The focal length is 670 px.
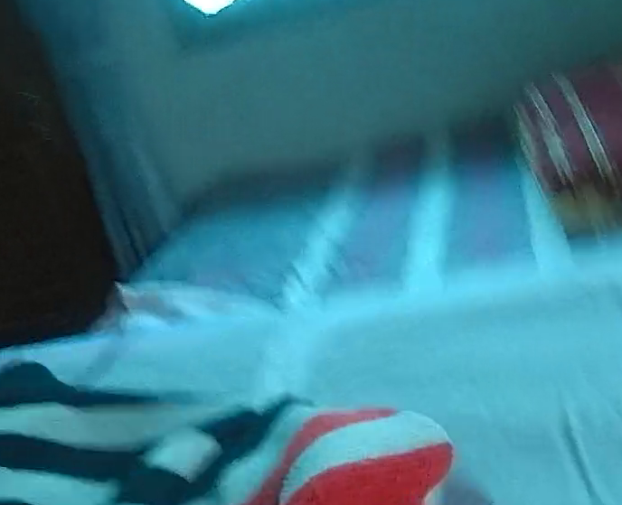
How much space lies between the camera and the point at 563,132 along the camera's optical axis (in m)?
1.113

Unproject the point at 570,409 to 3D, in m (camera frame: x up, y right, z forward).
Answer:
(-0.053, 0.093, 0.223)

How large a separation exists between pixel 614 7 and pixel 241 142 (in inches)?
42.05

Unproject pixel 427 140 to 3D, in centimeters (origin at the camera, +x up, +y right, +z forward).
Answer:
(28.9, 29.0, 167.8)

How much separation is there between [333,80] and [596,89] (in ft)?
2.406

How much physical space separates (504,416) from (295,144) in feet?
5.408

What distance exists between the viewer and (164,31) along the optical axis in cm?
178.7

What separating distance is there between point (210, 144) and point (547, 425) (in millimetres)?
1737

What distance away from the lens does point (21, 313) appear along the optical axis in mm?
2196

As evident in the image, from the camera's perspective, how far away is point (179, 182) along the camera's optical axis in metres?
1.940

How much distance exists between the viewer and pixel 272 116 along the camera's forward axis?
1.825m

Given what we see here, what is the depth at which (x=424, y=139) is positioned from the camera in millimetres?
1686

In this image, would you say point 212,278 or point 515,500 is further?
point 212,278

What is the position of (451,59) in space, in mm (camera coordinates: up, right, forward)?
(513, 358, 1683)

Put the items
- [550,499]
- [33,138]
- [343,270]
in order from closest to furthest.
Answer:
[550,499] → [343,270] → [33,138]

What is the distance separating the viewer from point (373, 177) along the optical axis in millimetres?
1519

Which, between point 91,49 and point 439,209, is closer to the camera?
point 439,209

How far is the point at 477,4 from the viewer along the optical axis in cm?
162.3

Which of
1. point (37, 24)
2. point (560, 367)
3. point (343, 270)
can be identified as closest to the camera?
point (560, 367)

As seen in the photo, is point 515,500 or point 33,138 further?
point 33,138

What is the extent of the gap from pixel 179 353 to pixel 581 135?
92.6cm

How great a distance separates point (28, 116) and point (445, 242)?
1.434 meters

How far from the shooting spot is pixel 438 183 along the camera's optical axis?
4.505ft
